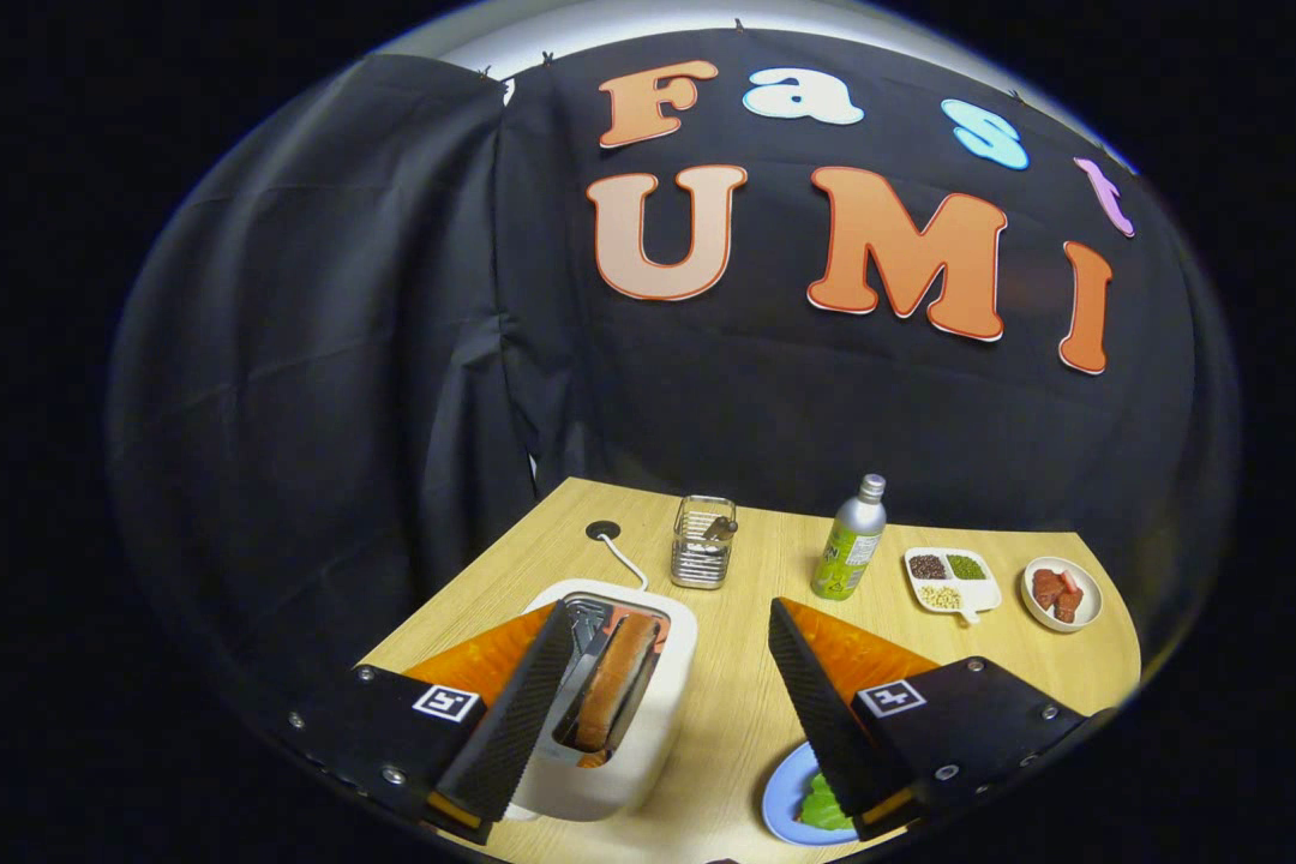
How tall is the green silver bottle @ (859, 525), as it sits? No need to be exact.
185 mm
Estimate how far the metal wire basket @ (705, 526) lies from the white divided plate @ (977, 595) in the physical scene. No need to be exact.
420 mm
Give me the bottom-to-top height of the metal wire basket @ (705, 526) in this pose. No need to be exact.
130 mm
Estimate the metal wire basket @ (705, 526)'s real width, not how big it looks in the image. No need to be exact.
70 mm
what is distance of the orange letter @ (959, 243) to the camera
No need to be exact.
419 mm
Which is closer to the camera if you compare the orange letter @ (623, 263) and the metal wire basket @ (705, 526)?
The metal wire basket
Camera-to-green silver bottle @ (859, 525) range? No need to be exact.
386 mm
